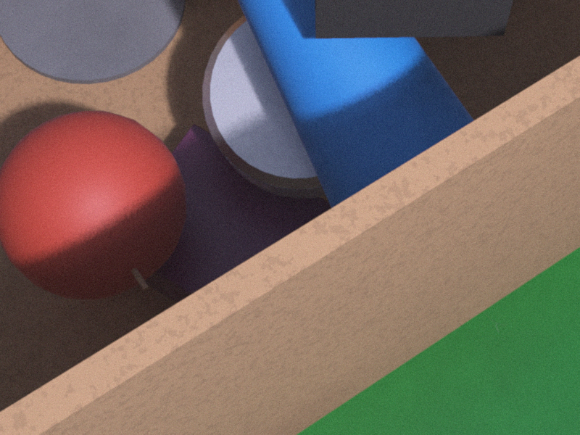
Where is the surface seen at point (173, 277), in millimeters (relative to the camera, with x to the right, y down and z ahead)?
(-51, 26, 485)

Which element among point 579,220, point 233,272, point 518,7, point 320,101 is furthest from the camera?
point 518,7

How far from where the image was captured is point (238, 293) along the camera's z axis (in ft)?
0.935

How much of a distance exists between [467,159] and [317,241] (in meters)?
0.048

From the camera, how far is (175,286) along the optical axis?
19.12 inches

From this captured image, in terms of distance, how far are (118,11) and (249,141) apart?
0.141 metres

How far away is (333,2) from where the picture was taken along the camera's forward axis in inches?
14.99

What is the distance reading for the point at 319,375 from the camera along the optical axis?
414mm

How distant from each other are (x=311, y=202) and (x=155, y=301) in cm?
8.6

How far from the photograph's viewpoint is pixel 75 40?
0.560m

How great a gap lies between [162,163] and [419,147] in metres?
0.105

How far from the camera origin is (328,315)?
1.131ft

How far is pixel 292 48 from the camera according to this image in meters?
0.417

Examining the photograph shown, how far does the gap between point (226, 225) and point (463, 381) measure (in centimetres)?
12.9

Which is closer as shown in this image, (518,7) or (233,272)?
(233,272)

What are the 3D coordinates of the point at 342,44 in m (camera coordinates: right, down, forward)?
(0.020, -0.064, 0.410)

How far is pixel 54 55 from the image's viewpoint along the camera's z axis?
556 millimetres

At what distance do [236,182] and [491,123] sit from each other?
0.702ft

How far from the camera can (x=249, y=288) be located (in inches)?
11.24

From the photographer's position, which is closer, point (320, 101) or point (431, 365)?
point (320, 101)

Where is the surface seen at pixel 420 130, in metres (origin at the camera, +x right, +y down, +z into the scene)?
(0.048, -0.032, 0.403)

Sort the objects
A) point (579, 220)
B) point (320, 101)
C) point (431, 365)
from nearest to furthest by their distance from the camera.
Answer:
point (320, 101) → point (579, 220) → point (431, 365)

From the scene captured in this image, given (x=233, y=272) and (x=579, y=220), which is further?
(x=579, y=220)
